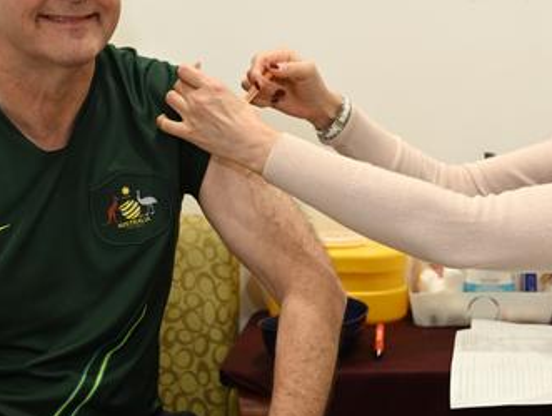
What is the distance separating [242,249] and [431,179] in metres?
0.52

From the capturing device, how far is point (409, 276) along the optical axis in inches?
80.2

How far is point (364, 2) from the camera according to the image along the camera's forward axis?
7.16 feet

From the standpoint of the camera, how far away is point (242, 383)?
1698 mm

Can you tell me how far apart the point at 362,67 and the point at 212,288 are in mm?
628

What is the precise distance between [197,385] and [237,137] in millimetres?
680

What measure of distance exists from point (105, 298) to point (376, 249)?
0.66m

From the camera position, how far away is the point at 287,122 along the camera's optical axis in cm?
221

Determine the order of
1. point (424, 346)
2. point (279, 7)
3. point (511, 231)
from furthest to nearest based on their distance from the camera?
1. point (279, 7)
2. point (424, 346)
3. point (511, 231)

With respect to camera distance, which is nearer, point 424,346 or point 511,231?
point 511,231

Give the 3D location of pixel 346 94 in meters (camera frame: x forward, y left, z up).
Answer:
(2.21, -0.16, 0.26)

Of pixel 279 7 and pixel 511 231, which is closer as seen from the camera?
pixel 511 231

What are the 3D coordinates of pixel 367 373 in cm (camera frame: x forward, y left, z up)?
(167, -16, -28)

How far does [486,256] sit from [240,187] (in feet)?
1.33

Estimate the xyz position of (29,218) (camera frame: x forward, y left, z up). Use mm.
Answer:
(1420, 361, -15)

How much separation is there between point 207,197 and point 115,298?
0.23 m

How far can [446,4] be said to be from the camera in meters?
2.19

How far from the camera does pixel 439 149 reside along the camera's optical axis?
7.36ft

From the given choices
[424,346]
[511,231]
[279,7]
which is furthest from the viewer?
[279,7]

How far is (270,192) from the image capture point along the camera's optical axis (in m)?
1.58

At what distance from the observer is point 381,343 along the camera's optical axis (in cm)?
179

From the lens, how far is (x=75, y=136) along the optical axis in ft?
4.86

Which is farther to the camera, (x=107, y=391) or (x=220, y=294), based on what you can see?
(x=220, y=294)
